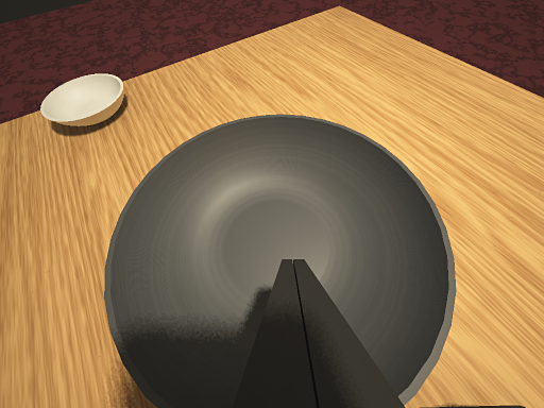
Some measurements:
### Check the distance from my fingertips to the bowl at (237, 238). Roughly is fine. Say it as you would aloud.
Three inches

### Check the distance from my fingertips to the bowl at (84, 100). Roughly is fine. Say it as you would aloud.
Twelve inches

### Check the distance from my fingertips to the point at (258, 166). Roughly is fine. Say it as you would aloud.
Four inches

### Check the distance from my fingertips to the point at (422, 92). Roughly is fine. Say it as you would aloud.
Ten inches

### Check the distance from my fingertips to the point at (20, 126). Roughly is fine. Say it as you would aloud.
Fourteen inches

